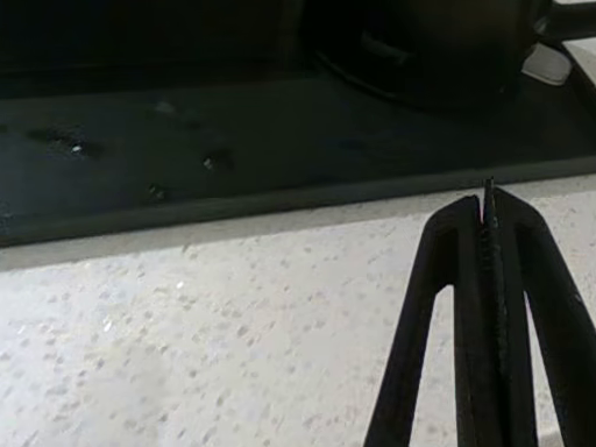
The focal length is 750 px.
**Which sits in front relative to the camera, the surface at (284,413) or the surface at (8,64)?**
The surface at (284,413) is closer.

**500 mm — is the surface at (153,442) closer than that to the camera? Return a boolean.**
true

**Between the surface at (113,281) and the surface at (271,75), which is nearer the lens?**
The surface at (113,281) is nearer the lens.

